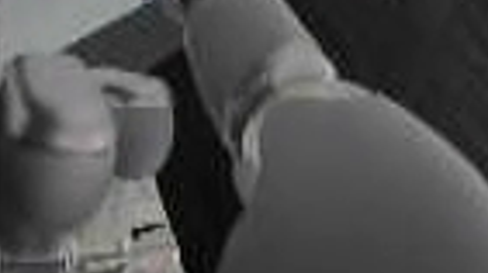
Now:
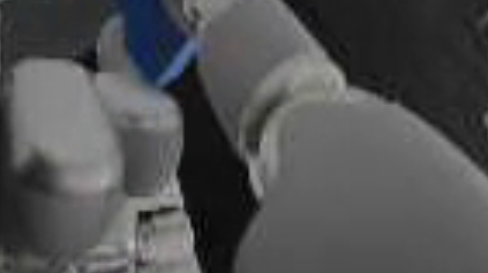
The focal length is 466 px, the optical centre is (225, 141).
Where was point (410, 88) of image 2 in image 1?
[422, 94]
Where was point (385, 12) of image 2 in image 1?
[395, 22]
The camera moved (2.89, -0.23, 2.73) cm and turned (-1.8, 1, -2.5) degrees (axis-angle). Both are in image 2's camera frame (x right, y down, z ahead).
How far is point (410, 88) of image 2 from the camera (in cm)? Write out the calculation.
Match in image 1: (422, 94)
Lens distortion: too large to triangulate
Depth by eye ≈ 117.8 cm
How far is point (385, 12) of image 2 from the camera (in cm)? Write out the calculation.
Match in image 1: (395, 22)
Lens distortion: too large to triangulate
Depth by eye ≈ 126.1 cm
